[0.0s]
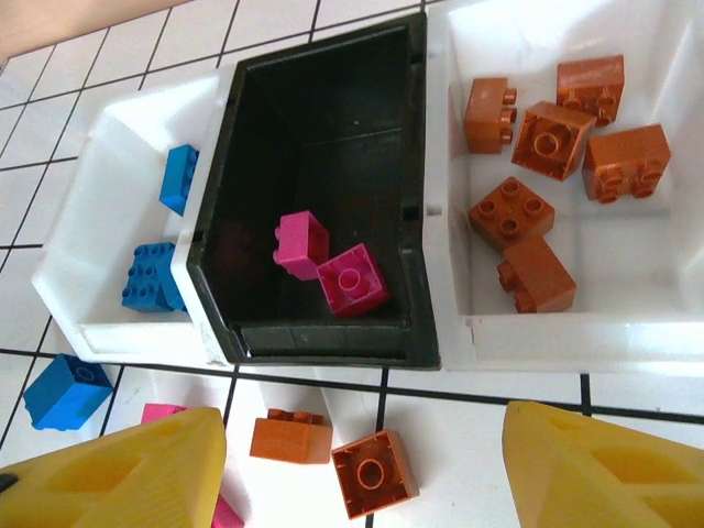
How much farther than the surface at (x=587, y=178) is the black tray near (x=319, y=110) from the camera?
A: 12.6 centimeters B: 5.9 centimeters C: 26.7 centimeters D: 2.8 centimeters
B
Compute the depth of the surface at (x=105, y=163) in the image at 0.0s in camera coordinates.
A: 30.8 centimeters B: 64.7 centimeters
A
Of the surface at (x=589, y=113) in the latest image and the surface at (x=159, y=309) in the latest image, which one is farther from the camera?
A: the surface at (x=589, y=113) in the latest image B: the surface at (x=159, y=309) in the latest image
B
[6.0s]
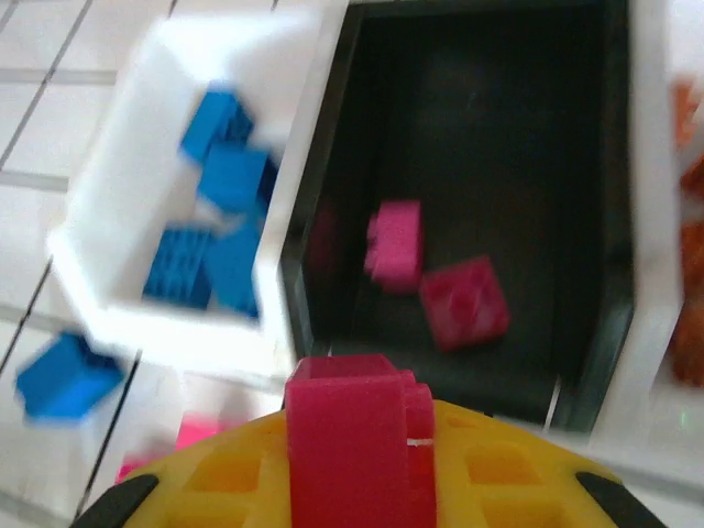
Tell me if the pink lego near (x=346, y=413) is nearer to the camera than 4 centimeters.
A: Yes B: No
B
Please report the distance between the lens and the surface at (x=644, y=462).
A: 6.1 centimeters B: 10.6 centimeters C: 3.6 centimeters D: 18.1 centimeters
D
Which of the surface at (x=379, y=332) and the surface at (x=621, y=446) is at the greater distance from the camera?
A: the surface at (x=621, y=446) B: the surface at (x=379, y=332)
B
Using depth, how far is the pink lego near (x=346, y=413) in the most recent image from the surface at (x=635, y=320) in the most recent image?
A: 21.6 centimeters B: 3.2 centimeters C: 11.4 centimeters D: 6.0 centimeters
C
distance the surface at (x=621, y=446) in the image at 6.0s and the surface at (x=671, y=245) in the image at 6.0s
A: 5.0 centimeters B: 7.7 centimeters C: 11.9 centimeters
B
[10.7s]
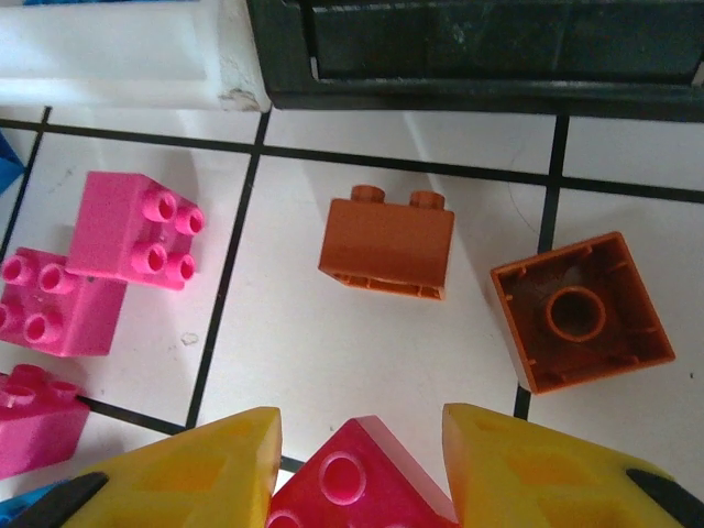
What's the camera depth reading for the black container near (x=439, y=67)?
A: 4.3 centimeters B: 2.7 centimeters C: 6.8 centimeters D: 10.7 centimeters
D
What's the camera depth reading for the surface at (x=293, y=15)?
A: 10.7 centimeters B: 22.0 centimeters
A
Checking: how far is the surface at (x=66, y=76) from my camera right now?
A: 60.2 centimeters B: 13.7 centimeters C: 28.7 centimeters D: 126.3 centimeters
B
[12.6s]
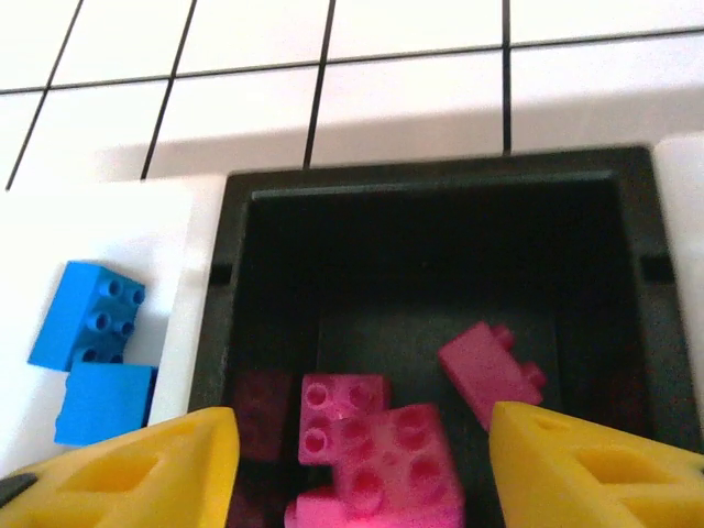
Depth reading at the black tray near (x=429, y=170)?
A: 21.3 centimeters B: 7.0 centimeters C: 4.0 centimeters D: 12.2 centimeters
D
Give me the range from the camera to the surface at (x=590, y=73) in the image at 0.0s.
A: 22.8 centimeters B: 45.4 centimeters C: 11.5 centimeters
A
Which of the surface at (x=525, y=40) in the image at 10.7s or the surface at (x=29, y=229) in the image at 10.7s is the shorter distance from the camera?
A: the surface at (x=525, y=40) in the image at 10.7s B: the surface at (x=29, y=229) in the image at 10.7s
A
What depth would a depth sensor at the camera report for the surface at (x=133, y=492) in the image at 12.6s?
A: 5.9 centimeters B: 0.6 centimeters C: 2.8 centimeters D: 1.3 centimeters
A
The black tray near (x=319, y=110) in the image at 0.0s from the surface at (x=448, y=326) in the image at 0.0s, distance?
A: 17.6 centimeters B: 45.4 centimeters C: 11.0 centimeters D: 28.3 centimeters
A
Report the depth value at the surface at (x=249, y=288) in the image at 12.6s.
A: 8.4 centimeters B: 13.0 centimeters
B
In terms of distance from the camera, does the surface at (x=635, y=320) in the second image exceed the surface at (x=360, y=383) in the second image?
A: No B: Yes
B
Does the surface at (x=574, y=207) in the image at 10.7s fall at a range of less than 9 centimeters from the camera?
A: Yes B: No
B
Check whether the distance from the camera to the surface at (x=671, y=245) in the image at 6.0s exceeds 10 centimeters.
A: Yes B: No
A
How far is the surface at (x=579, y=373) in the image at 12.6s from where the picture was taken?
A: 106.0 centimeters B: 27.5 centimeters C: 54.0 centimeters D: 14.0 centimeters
D
